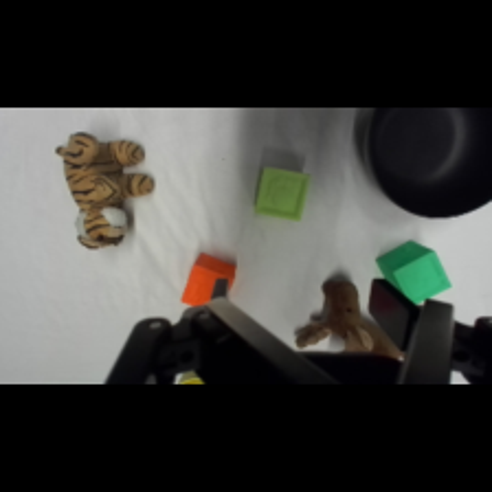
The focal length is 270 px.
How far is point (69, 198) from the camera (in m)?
0.365
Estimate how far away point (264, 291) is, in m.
0.395
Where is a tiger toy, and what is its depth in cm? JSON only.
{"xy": [102, 187], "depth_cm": 28.4}
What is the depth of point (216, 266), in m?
0.354
